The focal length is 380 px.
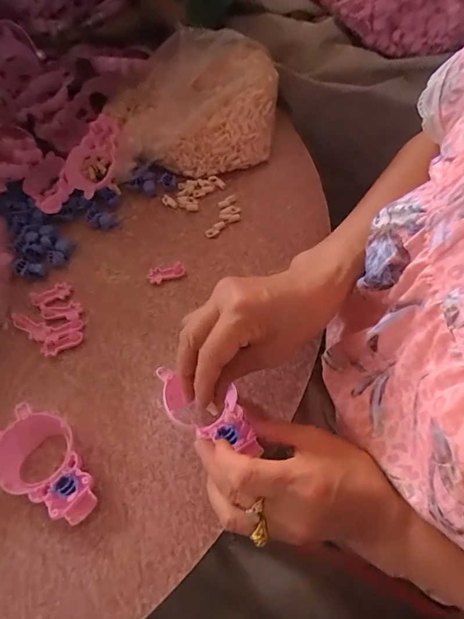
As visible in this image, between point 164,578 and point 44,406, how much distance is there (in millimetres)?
177

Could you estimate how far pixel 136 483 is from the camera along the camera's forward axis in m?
0.305

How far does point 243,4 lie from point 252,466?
715 mm

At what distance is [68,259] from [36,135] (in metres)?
0.227

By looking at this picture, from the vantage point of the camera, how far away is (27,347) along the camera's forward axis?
377 mm

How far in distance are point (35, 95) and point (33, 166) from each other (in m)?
0.197

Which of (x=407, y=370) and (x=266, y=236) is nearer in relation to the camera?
(x=407, y=370)

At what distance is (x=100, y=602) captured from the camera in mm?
267

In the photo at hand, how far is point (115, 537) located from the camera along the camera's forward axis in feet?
0.941

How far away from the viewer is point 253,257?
1.373 ft

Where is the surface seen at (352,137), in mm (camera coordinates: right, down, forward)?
(195, -279, 610)

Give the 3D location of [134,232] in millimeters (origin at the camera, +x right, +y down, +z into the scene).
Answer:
(-117, -92, 452)

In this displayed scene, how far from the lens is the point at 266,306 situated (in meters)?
0.246

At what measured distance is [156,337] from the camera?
374mm

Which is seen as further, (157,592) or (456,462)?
(157,592)

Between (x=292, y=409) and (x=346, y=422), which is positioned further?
(x=292, y=409)

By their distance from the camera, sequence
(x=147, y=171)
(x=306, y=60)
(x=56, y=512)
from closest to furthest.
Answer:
(x=56, y=512) → (x=147, y=171) → (x=306, y=60)

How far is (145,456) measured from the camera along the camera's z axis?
0.315 metres

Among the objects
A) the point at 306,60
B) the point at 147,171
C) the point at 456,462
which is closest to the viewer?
the point at 456,462

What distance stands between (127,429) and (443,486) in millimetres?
241

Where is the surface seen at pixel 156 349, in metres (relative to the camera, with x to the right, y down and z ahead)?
(-0.073, 0.039, 0.367)

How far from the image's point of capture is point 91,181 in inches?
18.71

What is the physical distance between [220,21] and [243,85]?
0.721 feet
